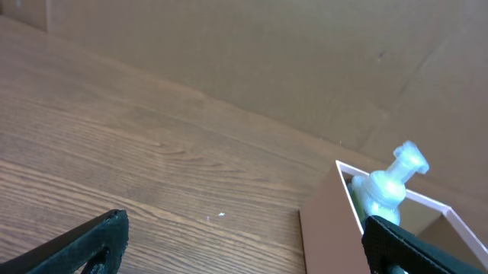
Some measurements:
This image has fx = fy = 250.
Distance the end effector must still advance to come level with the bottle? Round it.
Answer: 15 cm along the approach axis.
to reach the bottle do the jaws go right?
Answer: Yes
